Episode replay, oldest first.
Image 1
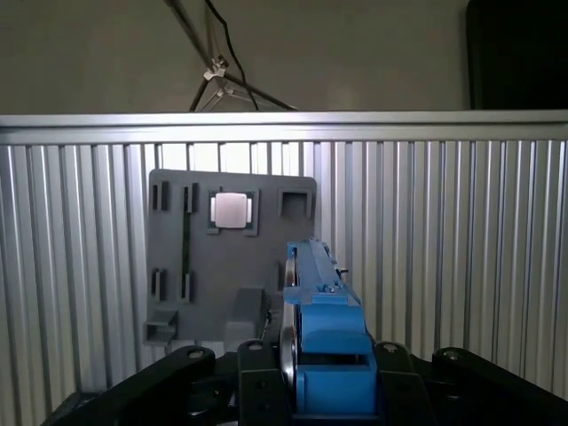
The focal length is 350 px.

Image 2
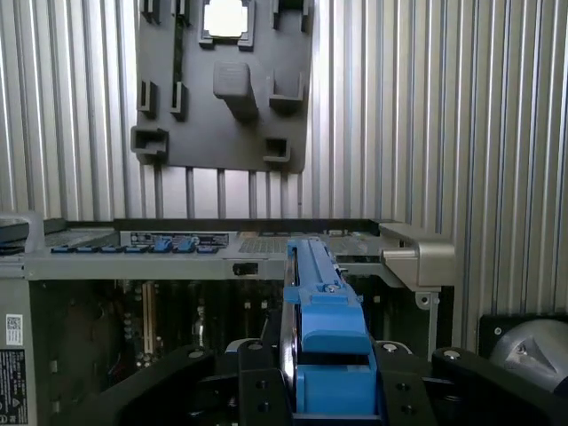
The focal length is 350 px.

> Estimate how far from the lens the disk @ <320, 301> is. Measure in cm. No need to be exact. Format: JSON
{"value_cm": 11}
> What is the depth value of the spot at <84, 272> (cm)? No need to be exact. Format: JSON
{"value_cm": 27}
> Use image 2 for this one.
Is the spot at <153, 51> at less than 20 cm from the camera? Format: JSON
{"value": false}
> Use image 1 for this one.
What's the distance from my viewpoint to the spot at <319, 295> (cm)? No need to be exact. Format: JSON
{"value_cm": 12}
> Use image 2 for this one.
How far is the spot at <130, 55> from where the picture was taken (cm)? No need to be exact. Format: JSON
{"value_cm": 42}
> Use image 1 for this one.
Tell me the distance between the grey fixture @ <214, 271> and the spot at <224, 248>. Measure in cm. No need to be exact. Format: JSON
{"value_cm": 3}
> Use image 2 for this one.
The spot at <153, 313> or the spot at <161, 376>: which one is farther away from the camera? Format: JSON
{"value": "spot at <153, 313>"}
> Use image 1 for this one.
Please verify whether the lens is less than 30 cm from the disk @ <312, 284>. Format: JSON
{"value": true}
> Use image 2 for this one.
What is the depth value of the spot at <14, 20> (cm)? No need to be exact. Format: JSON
{"value_cm": 42}
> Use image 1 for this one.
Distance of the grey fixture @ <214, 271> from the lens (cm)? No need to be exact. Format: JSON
{"value_cm": 44}
